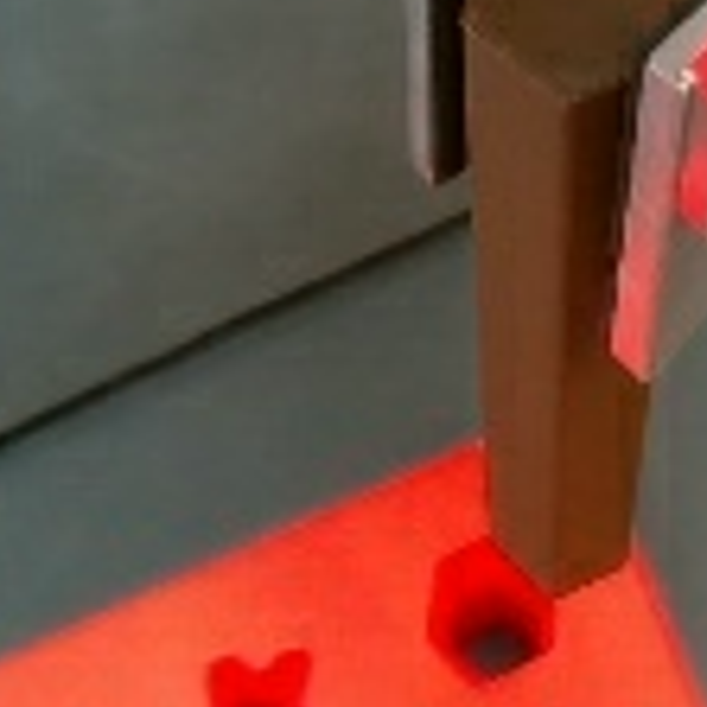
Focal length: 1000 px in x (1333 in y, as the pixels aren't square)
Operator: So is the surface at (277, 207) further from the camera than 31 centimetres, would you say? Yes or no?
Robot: yes
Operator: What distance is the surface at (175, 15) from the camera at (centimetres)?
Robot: The depth is 38.0 centimetres.
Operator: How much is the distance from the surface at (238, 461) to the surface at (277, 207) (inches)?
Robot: Roughly 3.0 inches in a straight line.
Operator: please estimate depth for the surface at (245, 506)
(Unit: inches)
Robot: 14.5 inches, roughly.
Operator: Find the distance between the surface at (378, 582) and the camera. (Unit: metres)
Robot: Its depth is about 0.291 metres.
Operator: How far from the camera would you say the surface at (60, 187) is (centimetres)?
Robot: Approximately 38.2 centimetres.
